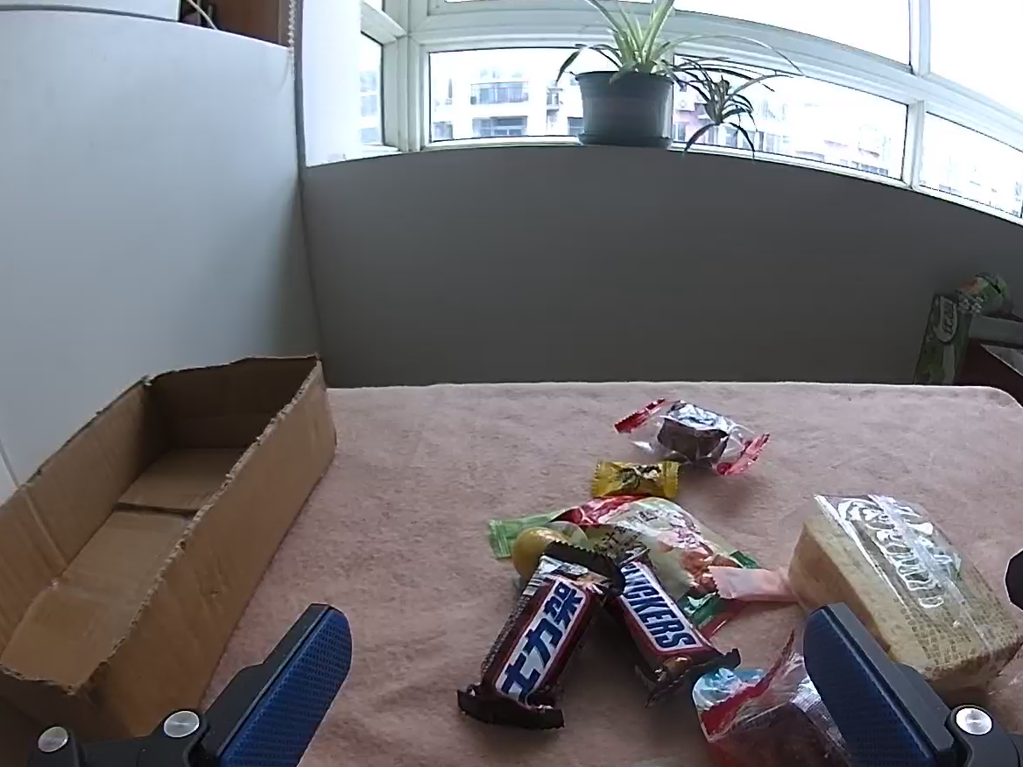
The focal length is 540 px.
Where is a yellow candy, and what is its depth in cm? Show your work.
Pixel: (635, 478)
Opposite edges: (593, 478), (677, 480)
Apparent size = sqrt((677 - 593)^2 + (480 - 478)^2) = 84 px
Physical size ≈ 4.9 cm
Depth = focal length * physical size / apparent size = 540 * 4.9 / 84 = 31.5 cm
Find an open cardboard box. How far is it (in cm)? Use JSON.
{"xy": [125, 526], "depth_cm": 25.1}
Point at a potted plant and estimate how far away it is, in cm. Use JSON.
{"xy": [624, 97], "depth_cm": 67.0}
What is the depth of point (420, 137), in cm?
127.8
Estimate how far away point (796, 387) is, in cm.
43.3
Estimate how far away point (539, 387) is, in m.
0.42
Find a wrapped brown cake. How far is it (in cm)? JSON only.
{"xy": [800, 741], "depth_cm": 14.3}
